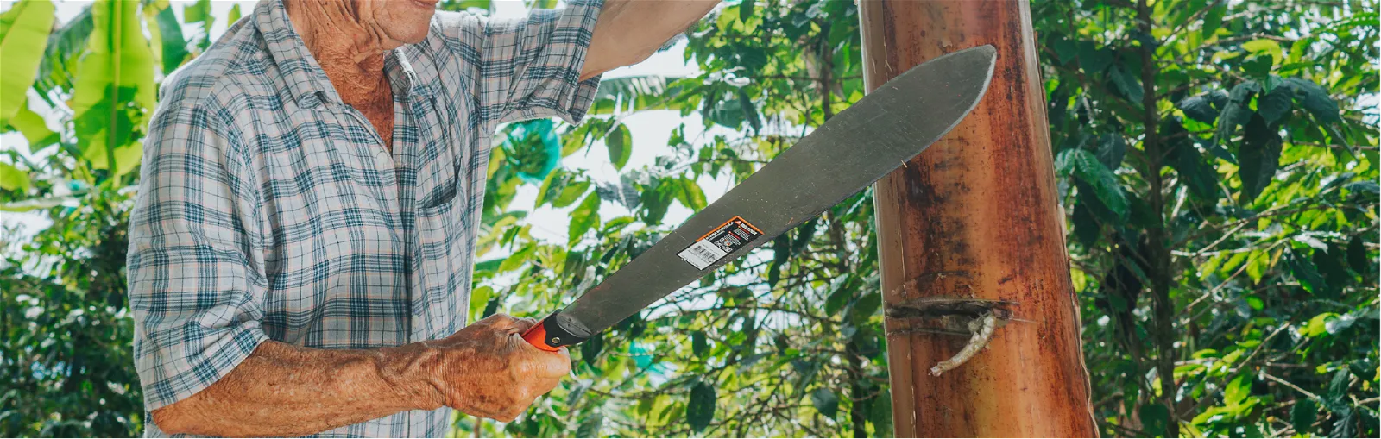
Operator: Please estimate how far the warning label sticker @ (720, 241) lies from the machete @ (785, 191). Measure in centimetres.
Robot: about 8 cm
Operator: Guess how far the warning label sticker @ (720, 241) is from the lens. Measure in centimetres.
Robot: about 93 cm
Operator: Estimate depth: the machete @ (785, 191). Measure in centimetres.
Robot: about 89 cm
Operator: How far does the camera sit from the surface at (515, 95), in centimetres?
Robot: about 129 cm
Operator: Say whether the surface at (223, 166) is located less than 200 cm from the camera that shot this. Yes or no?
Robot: yes
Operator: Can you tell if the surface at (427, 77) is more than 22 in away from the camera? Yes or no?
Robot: yes
